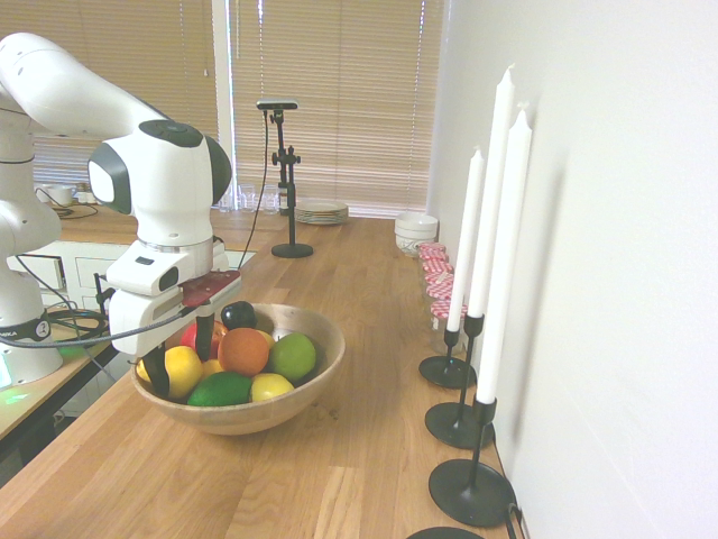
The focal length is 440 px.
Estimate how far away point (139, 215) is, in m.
0.517
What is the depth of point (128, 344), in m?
0.500
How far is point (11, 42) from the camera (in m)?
0.642
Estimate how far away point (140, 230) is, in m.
0.517
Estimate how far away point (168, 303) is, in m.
0.545
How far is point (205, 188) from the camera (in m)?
0.513
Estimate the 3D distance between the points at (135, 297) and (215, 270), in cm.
14.7
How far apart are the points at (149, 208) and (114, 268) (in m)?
0.079
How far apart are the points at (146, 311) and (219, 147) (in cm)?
25.6
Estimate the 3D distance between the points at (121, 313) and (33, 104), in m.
0.369
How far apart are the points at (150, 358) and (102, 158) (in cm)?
25.1
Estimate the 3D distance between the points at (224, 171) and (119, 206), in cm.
15.1
